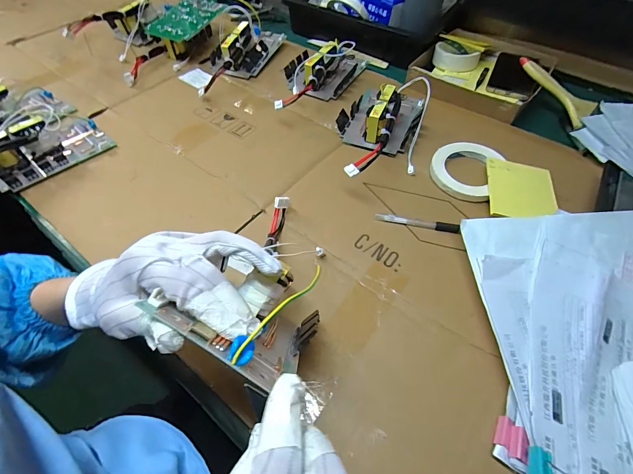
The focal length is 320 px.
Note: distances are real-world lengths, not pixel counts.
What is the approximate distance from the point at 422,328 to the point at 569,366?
0.457 feet

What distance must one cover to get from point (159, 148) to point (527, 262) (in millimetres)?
565

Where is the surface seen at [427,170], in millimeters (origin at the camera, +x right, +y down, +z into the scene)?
(174, -103, 502)

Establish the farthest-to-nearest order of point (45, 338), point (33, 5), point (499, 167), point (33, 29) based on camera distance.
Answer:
point (33, 5), point (33, 29), point (499, 167), point (45, 338)

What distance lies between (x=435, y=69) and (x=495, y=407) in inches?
24.39

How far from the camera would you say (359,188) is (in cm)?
48.0

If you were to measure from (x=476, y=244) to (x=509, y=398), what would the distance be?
0.169 m

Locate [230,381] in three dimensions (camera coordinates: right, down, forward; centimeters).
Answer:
(-8.6, 14.4, 32.3)

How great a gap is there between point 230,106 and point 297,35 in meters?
0.344

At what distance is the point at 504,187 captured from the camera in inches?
18.35

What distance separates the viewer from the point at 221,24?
78.7cm

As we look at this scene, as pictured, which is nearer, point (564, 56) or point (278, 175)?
point (278, 175)

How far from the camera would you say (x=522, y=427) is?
0.929ft

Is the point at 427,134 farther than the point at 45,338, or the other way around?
the point at 427,134

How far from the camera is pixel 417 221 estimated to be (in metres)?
0.437

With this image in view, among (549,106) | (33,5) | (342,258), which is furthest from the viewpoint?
(33,5)

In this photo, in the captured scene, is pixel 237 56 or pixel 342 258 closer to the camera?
pixel 342 258

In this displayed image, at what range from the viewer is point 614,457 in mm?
277

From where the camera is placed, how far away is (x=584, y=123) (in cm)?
55.0

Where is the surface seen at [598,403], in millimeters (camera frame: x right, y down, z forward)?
(263, 155, 300)

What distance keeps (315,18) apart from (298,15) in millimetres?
48

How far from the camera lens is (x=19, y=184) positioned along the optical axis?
470mm

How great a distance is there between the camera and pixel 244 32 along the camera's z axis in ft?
2.190
